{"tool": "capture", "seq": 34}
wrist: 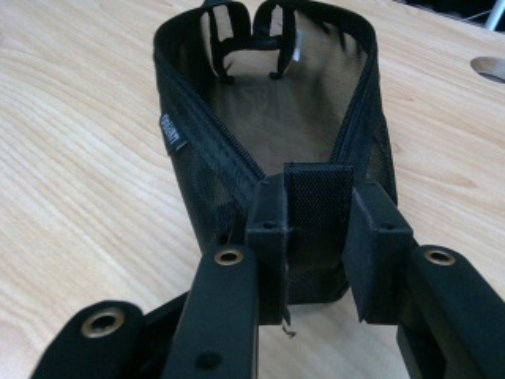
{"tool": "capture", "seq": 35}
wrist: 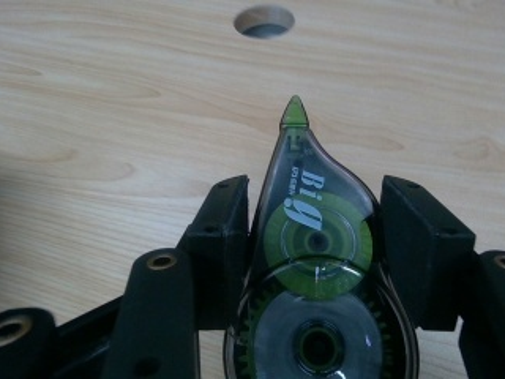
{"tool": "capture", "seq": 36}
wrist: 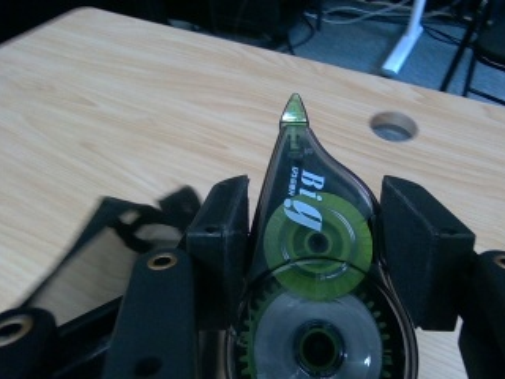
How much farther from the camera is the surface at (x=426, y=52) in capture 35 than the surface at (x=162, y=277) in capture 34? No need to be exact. 7 cm
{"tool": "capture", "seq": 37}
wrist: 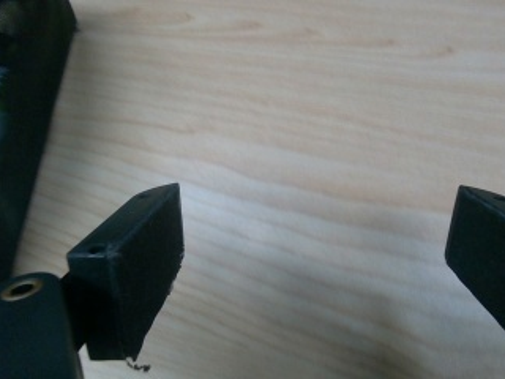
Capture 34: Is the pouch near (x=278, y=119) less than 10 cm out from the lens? no
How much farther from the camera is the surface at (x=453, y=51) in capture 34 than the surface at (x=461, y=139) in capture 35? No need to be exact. 12 cm
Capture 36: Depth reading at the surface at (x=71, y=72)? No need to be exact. 46 cm
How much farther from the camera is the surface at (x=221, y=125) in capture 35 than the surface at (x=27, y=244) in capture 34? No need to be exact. 4 cm
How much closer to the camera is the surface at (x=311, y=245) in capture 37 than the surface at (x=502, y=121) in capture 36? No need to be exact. 21 cm
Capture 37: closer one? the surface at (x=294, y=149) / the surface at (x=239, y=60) the surface at (x=294, y=149)
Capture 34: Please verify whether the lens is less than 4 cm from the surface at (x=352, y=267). no
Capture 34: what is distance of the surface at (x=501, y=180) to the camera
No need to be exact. 20 cm
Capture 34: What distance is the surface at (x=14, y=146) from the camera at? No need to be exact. 23 cm
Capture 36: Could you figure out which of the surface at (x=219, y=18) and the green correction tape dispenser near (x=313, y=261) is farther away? the surface at (x=219, y=18)
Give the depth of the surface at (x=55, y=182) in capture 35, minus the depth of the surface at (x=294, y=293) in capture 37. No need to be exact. 8 cm
